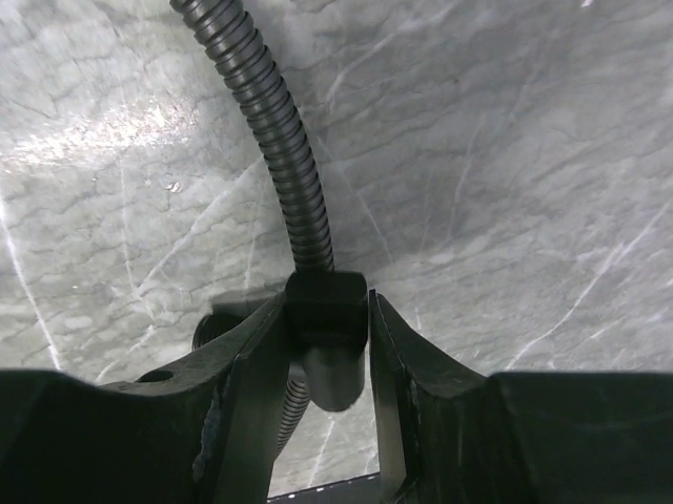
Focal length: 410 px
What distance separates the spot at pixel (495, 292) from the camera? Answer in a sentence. The distance from the camera to the spot at pixel (495, 292) is 184 millimeters.
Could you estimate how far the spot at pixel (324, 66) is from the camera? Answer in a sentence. The spot at pixel (324, 66) is at a depth of 111 millimeters.
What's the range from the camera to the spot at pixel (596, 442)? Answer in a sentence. Seen from the camera, the spot at pixel (596, 442) lies at a depth of 30 millimeters.
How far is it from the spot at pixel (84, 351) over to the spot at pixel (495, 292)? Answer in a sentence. The direct distance between the spot at pixel (84, 351) and the spot at pixel (495, 292) works out to 176 millimeters.
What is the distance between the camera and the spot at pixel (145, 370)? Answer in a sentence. The estimated depth of the spot at pixel (145, 370) from the camera is 182 millimeters.
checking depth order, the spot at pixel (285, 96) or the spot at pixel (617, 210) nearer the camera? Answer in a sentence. Weighing the spot at pixel (285, 96) against the spot at pixel (617, 210) for camera distance, the nearer is the spot at pixel (285, 96).
